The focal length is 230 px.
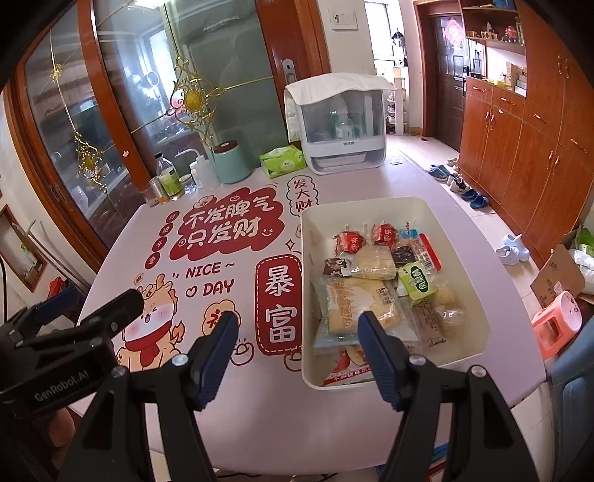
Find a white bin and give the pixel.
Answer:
(309, 237)

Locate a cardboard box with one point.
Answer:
(561, 274)

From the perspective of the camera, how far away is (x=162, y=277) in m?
0.473

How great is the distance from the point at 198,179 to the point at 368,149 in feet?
1.881

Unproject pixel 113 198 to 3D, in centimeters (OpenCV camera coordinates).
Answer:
(-143.7, -43.8, 129.5)

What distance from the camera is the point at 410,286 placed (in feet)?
0.944

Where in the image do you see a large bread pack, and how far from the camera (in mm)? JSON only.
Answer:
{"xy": [356, 300], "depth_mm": 281}

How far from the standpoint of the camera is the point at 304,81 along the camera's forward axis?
45.9cm

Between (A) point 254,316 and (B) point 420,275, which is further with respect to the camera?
(A) point 254,316

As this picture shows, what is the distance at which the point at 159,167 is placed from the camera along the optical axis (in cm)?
65.8

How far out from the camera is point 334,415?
0.241 metres

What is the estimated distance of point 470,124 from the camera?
50.17 inches

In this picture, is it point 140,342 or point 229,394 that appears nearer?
point 229,394

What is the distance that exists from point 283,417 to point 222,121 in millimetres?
833

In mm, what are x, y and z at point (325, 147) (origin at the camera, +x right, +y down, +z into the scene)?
(73, -289, 560)

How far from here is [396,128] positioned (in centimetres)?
253.7

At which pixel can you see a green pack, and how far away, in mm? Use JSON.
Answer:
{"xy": [418, 280], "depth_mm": 287}

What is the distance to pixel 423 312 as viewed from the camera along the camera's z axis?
0.270 m

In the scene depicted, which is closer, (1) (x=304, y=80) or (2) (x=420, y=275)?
(2) (x=420, y=275)

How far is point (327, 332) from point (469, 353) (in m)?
0.207

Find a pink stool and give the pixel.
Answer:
[557,326]

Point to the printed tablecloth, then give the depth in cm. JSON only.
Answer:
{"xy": [223, 267], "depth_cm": 46.0}

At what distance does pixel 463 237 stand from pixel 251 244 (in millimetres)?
470
